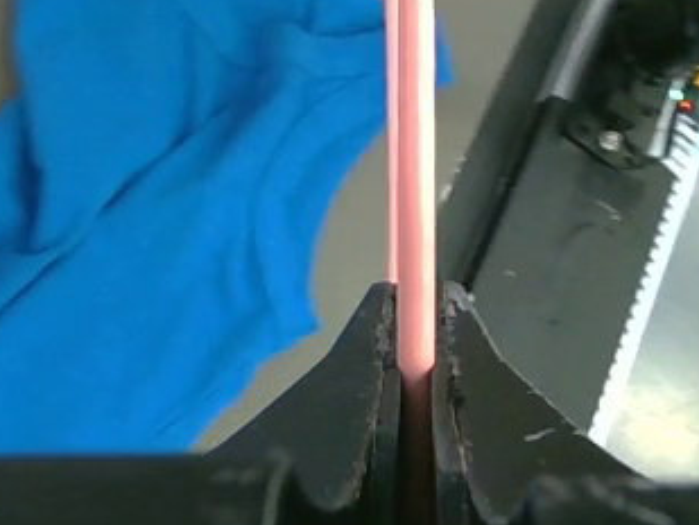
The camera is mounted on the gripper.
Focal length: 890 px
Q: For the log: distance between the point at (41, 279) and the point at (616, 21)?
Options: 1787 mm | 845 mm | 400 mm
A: 400 mm
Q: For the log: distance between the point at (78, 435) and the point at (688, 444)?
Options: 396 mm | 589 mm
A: 396 mm
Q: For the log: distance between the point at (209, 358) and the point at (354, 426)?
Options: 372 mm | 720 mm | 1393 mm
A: 372 mm
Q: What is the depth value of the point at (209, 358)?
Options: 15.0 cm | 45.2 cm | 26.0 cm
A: 45.2 cm
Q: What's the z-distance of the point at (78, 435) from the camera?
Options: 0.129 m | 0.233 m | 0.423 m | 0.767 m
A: 0.423 m
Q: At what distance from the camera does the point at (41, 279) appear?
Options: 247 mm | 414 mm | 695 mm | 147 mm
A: 414 mm
